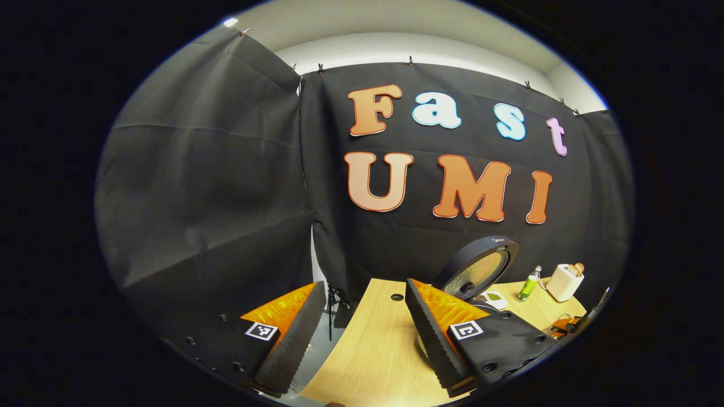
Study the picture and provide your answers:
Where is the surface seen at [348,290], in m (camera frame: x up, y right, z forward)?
(-0.666, -0.096, 1.120)

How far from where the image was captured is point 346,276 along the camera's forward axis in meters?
1.127

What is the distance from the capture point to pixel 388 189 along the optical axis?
832 mm

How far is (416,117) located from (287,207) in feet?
2.532

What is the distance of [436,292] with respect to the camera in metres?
0.116

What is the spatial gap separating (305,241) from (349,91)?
3.141 ft

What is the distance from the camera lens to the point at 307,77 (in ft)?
2.713

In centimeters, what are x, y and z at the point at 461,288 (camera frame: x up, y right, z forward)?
(-24.1, 25.5, 36.7)

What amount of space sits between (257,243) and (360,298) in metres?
0.862

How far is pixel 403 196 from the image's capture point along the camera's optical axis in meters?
0.816

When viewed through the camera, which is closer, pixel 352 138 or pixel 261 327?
pixel 261 327

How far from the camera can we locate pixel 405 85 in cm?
70.7

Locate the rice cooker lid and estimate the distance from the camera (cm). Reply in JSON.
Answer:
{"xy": [478, 267], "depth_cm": 34.2}

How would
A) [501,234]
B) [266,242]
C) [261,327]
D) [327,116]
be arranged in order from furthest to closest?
[327,116] > [501,234] > [266,242] > [261,327]

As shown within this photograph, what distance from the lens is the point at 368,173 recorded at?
0.851 meters

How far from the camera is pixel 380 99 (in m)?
0.759

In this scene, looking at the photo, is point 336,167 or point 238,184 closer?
point 238,184

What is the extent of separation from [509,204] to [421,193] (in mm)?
459
